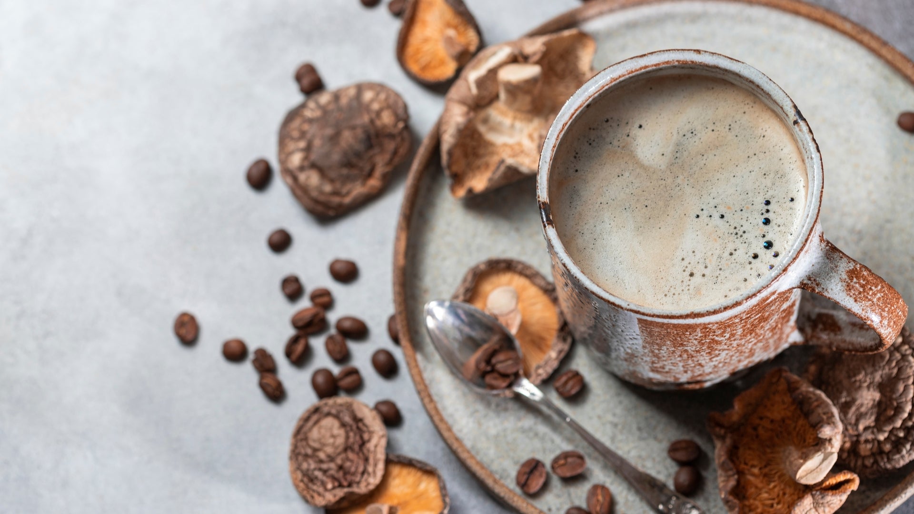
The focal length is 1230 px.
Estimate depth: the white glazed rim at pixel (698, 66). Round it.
36 cm.
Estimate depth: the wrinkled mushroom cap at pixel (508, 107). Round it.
46 cm.
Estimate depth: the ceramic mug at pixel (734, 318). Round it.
35 cm.
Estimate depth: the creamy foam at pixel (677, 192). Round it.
37 cm.
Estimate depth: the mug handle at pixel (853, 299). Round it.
34 cm.
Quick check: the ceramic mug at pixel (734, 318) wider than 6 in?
No.
